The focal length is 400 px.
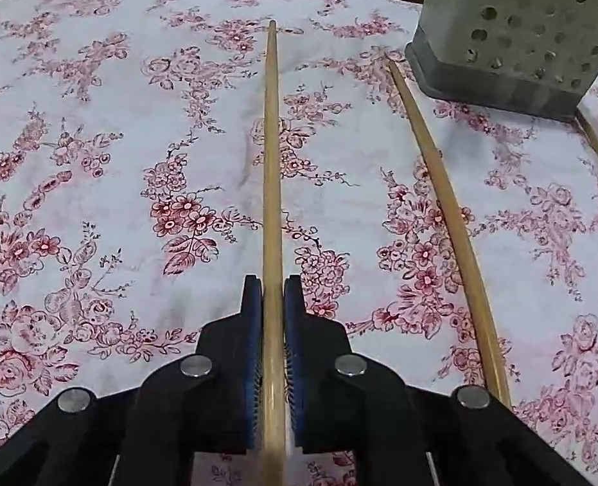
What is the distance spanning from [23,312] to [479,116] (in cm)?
24.8

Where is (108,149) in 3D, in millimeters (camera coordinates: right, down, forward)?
(-86, -40, 160)

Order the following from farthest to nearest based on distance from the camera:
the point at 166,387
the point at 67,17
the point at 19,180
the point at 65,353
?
1. the point at 67,17
2. the point at 19,180
3. the point at 65,353
4. the point at 166,387

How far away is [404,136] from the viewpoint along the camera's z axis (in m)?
0.19

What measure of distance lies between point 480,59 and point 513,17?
0.109 ft

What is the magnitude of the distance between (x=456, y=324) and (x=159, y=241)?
115mm

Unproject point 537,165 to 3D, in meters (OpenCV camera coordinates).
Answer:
(0.138, -0.040, 0.196)

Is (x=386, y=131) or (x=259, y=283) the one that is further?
(x=386, y=131)

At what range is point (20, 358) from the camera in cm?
10.7

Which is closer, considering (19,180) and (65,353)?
(65,353)

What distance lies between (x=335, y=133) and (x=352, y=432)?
0.477 feet

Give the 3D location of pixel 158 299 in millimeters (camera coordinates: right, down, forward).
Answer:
(-47, 20, 129)

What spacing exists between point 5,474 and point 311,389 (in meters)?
0.06

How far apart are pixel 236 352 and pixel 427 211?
113 mm

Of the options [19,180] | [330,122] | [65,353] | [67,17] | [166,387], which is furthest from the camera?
[67,17]

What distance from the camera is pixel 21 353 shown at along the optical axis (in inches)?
4.25

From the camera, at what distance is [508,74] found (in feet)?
0.65

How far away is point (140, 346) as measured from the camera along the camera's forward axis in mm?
119

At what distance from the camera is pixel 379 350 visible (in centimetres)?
13.1

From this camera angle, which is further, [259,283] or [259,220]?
[259,220]

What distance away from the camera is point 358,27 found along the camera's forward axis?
0.808 feet

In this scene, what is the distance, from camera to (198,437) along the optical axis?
66 millimetres

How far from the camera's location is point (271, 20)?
23.6cm
